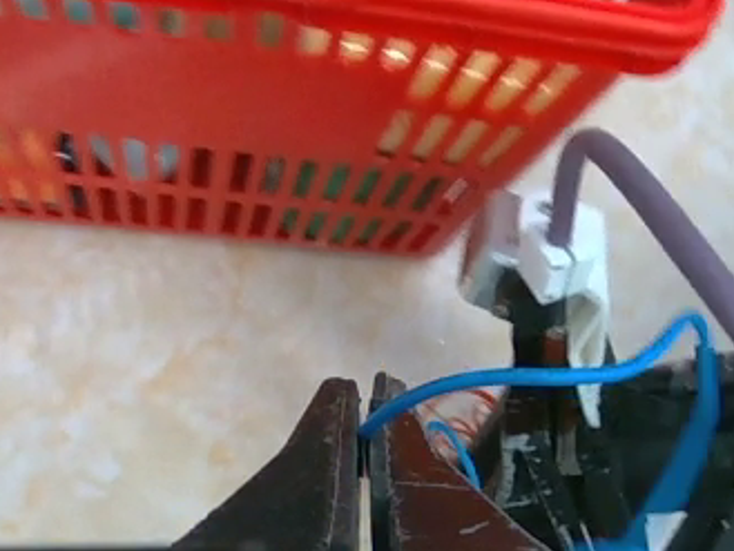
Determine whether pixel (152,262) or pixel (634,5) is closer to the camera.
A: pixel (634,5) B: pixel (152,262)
A
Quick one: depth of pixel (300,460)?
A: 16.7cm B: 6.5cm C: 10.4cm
C
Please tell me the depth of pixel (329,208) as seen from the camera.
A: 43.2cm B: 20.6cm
A
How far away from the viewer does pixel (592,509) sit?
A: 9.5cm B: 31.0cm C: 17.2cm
B
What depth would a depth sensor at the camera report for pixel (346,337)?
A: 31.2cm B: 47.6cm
B
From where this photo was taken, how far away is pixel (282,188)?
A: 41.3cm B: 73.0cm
A
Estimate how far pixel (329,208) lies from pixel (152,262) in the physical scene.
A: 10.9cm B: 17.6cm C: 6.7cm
A
